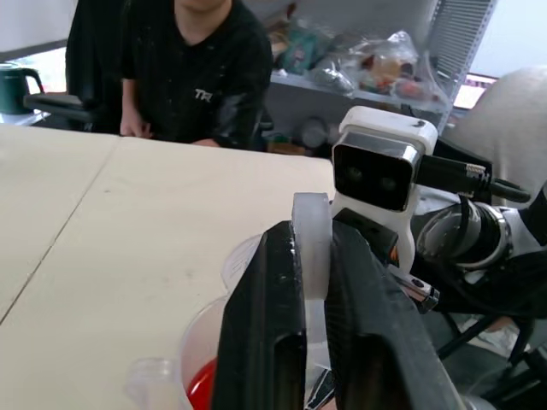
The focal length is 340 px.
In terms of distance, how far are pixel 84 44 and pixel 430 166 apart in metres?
1.24

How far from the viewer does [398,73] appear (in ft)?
4.61

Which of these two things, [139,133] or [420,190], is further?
[139,133]

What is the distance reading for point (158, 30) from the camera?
844 mm

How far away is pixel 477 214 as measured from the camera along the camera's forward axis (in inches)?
10.75

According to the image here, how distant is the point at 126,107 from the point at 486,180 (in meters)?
0.95

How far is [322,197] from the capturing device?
93 mm

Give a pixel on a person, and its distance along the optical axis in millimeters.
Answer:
[189,69], 850 millimeters

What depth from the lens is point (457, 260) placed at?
0.960 ft

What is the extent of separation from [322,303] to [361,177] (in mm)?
101

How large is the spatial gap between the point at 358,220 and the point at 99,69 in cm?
118.0

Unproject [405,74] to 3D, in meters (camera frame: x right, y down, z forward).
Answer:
(0.556, -0.560, 1.414)

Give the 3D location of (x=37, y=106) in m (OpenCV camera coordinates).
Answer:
(-0.686, -0.292, 0.961)

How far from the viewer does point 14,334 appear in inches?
10.14

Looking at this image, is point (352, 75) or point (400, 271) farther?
point (352, 75)

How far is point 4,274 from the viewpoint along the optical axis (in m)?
0.30

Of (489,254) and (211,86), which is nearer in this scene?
(489,254)

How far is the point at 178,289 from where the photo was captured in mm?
327
